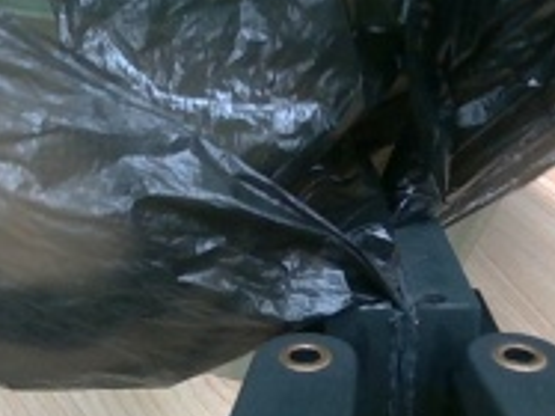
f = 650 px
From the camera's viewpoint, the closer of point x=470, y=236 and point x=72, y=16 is point x=72, y=16.
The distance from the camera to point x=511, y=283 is 10.7 inches.
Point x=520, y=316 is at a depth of 10.4 inches.
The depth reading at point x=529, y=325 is 10.3 inches.
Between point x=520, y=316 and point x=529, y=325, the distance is 0.2 inches.
